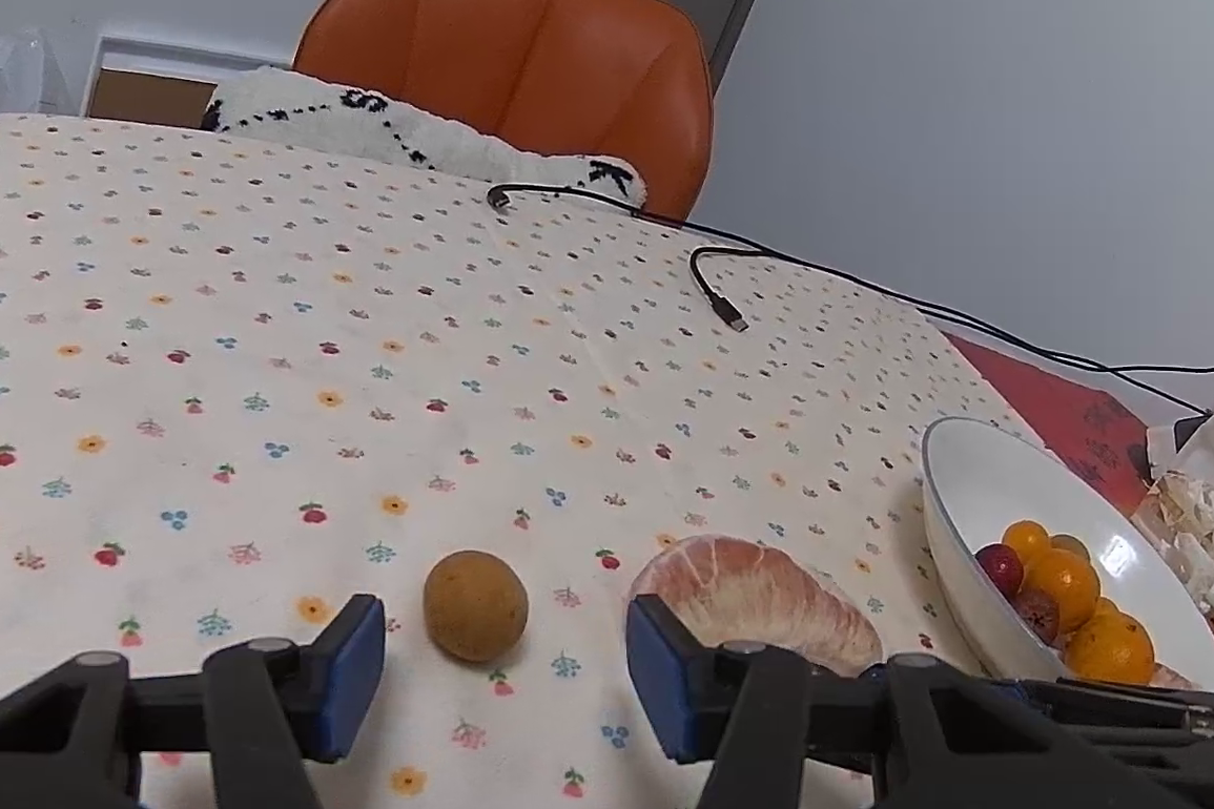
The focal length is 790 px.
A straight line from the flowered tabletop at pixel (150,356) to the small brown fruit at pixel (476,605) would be 13.7 centimetres long.
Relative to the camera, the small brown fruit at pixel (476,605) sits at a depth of 17.4 centimetres.
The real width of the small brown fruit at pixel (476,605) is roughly 2.5 centimetres.
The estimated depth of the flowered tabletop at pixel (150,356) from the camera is 23.2 centimetres.
